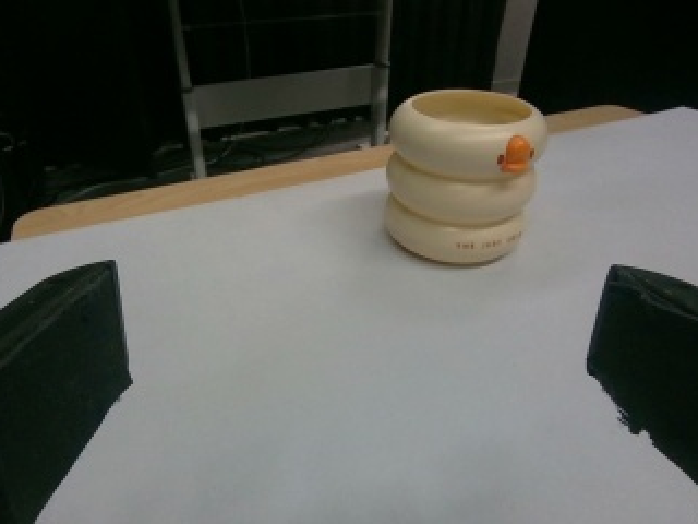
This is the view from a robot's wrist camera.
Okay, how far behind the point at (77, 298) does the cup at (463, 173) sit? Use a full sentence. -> Behind the point at (77, 298), at a greater camera distance, sits the cup at (463, 173), by 22.6 cm.
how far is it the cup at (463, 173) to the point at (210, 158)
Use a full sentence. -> The estimated distance from the point at (210, 158) to the cup at (463, 173) is 185.9 cm.
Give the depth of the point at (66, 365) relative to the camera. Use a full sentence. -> The distance between the lens and the point at (66, 365) is 6.8 cm.
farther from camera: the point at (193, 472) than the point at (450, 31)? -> No.
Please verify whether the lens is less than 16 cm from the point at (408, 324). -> No.
